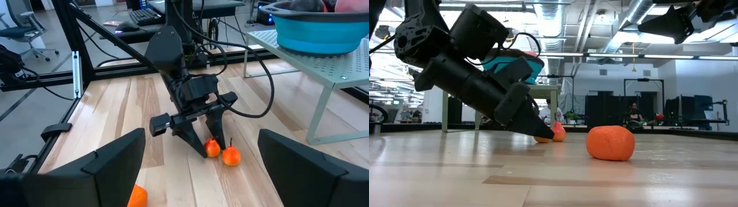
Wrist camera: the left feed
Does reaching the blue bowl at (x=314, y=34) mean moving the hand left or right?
Right.
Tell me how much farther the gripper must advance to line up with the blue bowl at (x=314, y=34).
252 mm.
